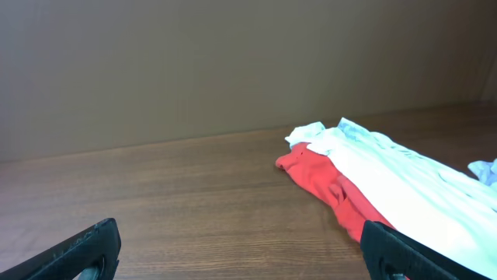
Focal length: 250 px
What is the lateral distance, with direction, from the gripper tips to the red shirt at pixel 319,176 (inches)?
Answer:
Should be 4.5 inches to the right.
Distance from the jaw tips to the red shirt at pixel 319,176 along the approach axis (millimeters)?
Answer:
Approximately 267 millimeters.
